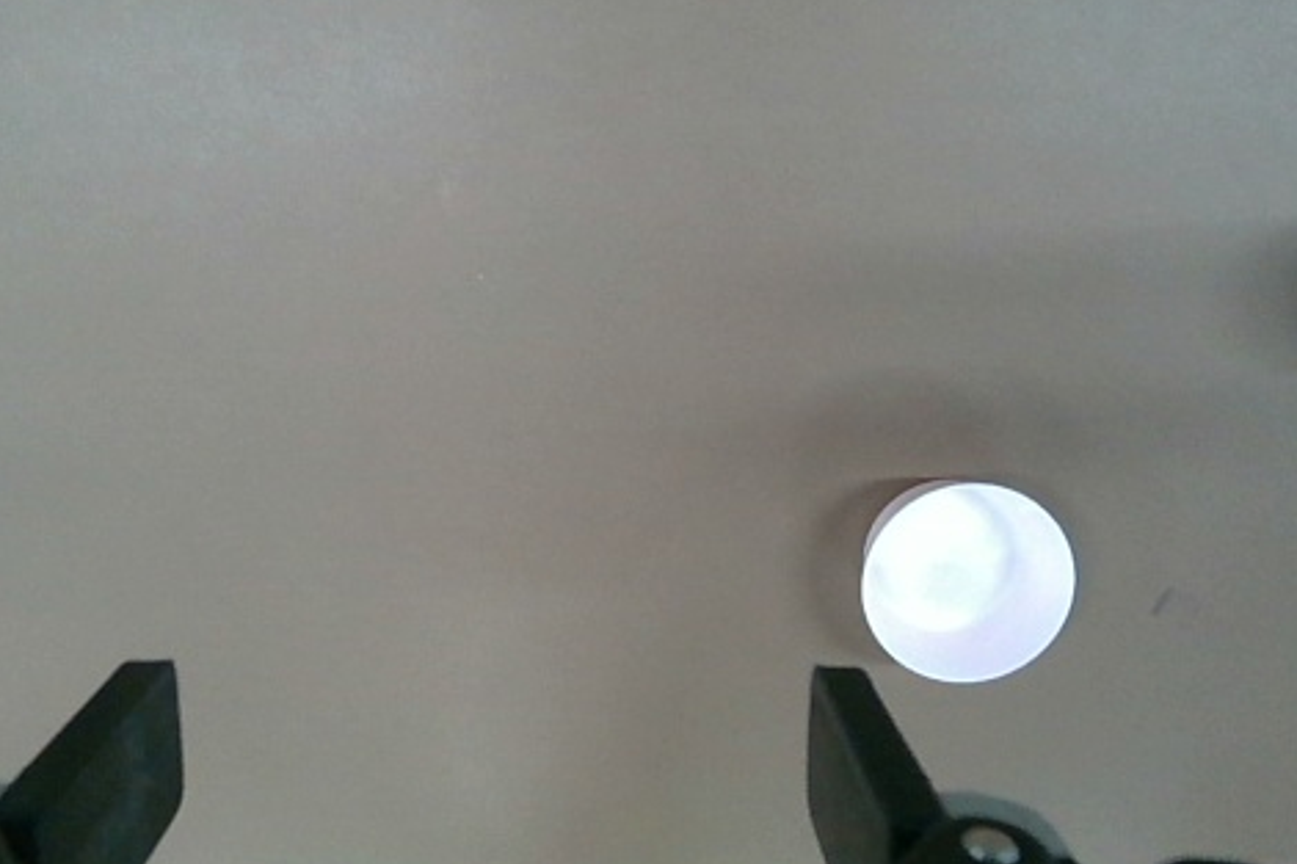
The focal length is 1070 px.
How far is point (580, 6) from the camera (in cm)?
59.7
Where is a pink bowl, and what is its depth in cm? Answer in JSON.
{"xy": [967, 578], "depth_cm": 63.8}
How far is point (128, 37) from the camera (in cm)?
61.0
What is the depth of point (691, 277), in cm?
62.0
